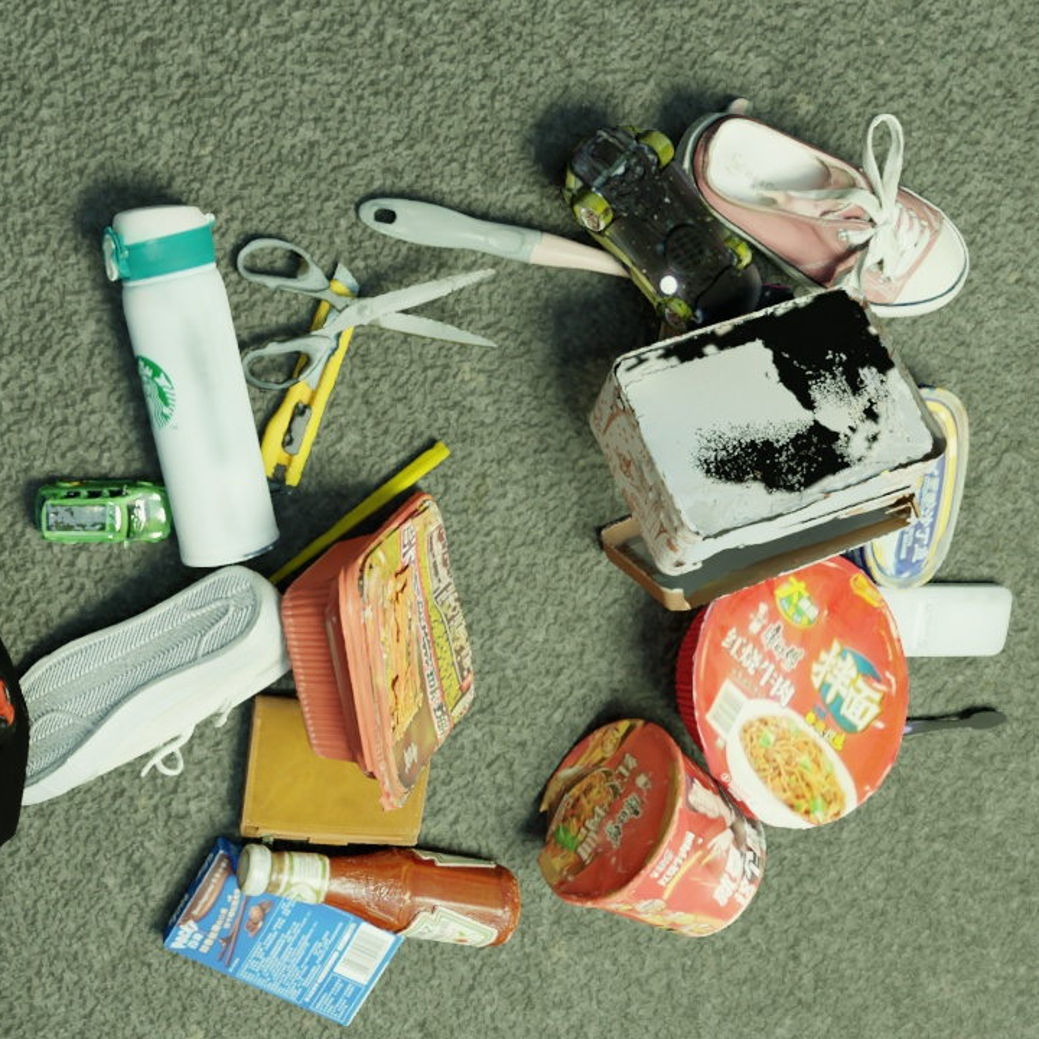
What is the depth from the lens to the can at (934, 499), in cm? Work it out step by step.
Opposite edges: (957, 396), (882, 587)
True size parallel to the image plane ≈ 14.6 cm
Apparent size = √((957 − 882)² + (587 − 396)²) = 205 px
Focal length ≈ 1320 px
Depth = focal length × true size ÷ apparent size = 1320 × 14.6 ÷ 205 = 94.0 cm
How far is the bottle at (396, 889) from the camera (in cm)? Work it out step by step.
Opposite edges: (238, 862), (520, 909)
True size parallel to the image plane ≈ 20.3 cm
Apparent size = √((520 − 238)² + (909 − 862)²) = 286 px
Depth = focal length × true size ÷ apparent size = 1320 × 20.3 ÷ 286 = 93.7 cm
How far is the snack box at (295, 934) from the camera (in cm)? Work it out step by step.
Opposite edges: (188, 887), (371, 990)
True size parallel to the image plane ≈ 15.3 cm
Apparent size = √((371 − 188)² + (990 − 887)²) = 210 px
Depth = focal length × true size ÷ apparent size = 1320 × 15.3 ÷ 210 = 96.2 cm
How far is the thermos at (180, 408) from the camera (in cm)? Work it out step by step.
Opposite edges: (153, 206), (225, 565)
True size parallel to the image plane ≈ 23.1 cm
Apparent size = √((225 − 153)² + (565 − 206)²) = 366 px
Depth = focal length × true size ÷ apparent size = 1320 × 23.1 ÷ 366 = 83.3 cm
